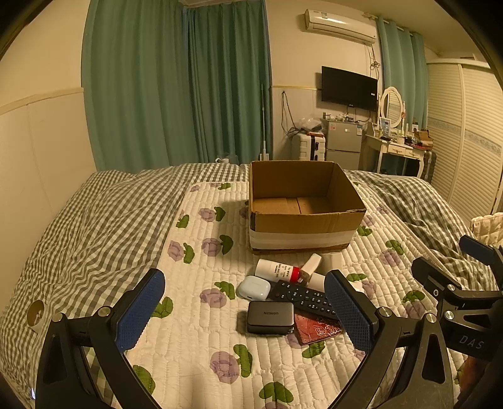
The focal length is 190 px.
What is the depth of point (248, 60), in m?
1.696
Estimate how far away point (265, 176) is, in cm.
46.5
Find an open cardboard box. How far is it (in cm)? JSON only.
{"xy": [302, 204], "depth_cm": 48.3}
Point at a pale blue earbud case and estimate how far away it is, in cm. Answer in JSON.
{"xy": [254, 286], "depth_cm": 30.5}
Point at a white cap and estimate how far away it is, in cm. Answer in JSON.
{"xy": [310, 267], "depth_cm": 31.6}
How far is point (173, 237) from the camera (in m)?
0.356
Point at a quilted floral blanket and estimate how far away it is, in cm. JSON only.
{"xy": [195, 346], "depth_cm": 20.6}
